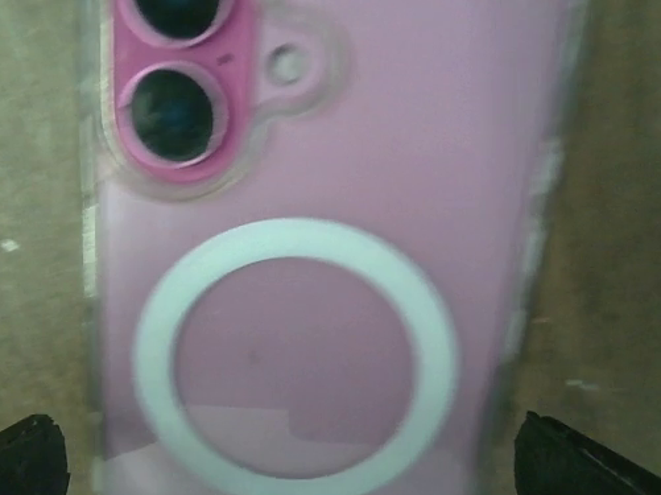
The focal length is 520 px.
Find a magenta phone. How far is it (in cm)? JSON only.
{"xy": [321, 143], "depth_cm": 9.0}
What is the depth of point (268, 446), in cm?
10.6
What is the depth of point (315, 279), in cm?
9.6
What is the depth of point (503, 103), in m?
0.087
